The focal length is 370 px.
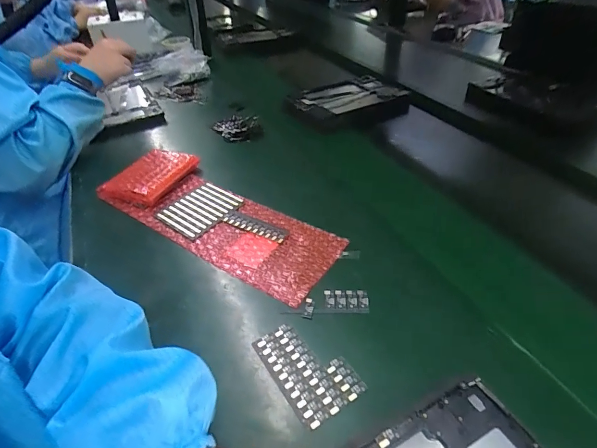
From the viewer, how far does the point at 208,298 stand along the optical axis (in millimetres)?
410

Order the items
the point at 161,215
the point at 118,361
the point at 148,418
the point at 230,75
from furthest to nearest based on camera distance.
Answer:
1. the point at 230,75
2. the point at 161,215
3. the point at 118,361
4. the point at 148,418

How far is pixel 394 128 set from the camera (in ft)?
2.30

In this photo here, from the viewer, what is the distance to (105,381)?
25.5 cm

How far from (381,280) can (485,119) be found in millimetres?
575

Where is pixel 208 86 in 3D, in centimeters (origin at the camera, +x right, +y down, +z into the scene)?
(-21.6, -33.1, 89.2)

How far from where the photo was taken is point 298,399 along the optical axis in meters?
0.32

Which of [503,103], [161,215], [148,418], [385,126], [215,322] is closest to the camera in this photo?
[148,418]

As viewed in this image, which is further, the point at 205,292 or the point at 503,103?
the point at 503,103

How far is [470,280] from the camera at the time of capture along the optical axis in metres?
0.40

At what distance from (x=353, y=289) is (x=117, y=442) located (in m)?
0.25

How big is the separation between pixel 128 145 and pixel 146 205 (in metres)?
0.28

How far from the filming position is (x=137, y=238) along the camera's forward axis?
0.49 metres

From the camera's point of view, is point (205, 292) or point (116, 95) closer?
point (205, 292)

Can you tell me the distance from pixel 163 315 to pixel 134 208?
19.9cm

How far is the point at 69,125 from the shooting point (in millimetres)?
598

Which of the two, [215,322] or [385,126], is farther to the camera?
[385,126]

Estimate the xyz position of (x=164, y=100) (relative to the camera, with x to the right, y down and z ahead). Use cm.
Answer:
(-31.1, -28.5, 85.7)

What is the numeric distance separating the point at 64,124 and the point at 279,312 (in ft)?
1.58

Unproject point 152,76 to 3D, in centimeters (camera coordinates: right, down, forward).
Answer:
(-37.3, -37.8, 94.8)

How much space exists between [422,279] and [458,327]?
60mm

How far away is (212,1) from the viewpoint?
245.5 cm

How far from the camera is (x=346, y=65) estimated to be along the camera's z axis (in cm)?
107.9
